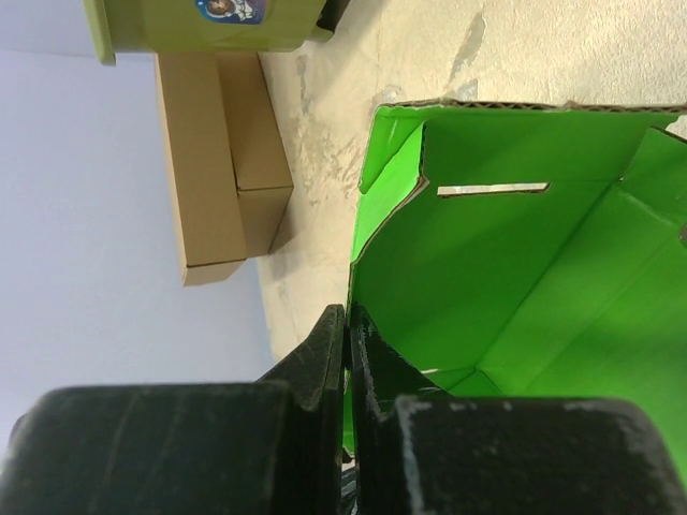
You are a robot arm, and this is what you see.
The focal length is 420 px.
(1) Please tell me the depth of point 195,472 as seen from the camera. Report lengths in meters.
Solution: 0.030 meters
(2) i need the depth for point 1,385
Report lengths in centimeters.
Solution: 57.4 centimeters
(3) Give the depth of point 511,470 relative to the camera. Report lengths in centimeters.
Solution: 3.0 centimeters
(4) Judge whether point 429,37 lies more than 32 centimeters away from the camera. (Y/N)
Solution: N
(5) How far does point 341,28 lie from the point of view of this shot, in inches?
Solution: 12.6 inches
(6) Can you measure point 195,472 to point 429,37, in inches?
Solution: 9.7 inches
